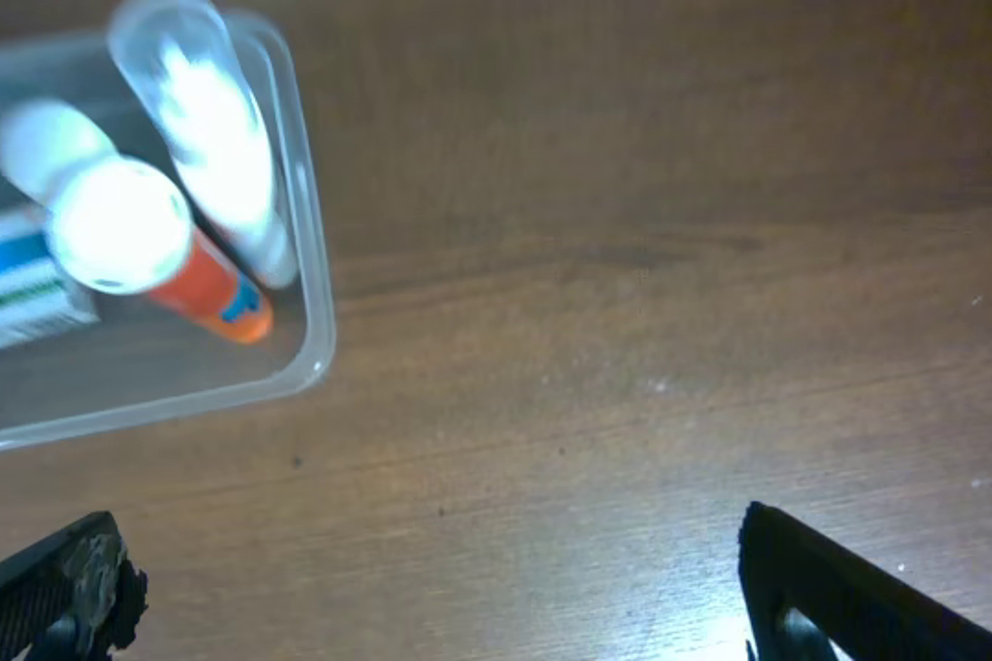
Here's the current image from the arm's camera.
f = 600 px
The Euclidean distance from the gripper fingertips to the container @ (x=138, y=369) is 232 millimetres.
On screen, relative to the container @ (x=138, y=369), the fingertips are lower.
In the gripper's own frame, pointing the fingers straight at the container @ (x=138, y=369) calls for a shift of 131 millimetres to the left and 66 millimetres down.
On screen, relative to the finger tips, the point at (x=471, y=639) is lower.
